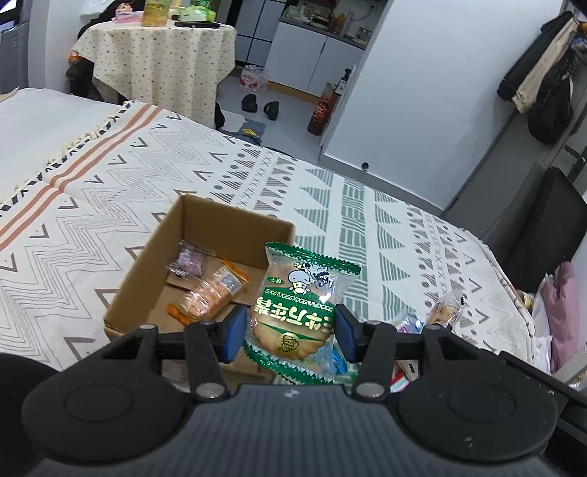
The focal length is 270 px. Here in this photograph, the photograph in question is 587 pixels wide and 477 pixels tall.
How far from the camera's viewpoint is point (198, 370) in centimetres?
6.8

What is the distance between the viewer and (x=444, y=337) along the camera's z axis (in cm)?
8.2

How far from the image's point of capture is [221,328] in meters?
0.103

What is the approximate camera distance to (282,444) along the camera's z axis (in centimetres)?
4.3

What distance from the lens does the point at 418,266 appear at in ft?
1.679

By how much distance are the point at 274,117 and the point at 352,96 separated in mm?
726

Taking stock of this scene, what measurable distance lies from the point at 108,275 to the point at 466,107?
167.6cm

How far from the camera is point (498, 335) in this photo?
0.433 m

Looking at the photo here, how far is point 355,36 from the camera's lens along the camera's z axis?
2.153 m

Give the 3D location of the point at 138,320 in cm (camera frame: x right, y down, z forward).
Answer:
(-16.4, 8.2, 25.5)

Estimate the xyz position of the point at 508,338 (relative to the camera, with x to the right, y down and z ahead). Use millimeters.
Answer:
(467, 201, 420)

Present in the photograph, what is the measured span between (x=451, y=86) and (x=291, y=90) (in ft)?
5.400

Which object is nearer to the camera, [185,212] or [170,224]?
[170,224]

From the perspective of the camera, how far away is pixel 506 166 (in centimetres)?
108.2

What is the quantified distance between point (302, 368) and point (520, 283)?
844 millimetres

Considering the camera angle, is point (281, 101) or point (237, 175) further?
point (281, 101)

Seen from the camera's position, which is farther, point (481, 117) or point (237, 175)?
point (481, 117)
